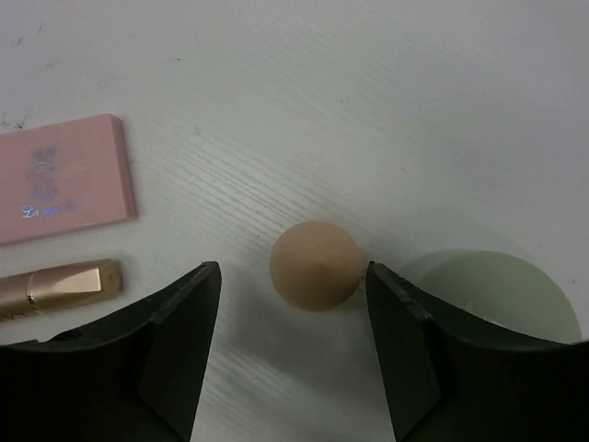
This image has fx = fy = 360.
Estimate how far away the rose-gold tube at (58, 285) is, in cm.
15.9
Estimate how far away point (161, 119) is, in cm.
17.9
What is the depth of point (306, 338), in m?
0.17
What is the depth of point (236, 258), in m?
0.17
